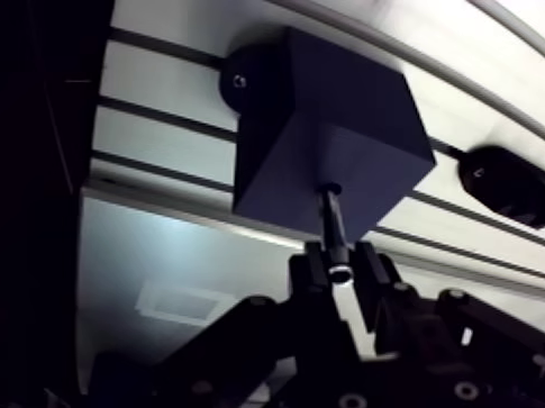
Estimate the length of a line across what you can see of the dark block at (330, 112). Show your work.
Actual size ≈ 9.7 cm
Opposite edges: (301, 229), (346, 50)
Size in pixels = √((346 - 301)² + (229 - 50)²) = 185 px
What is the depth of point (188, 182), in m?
0.309
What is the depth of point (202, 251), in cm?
36.0
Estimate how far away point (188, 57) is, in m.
0.226
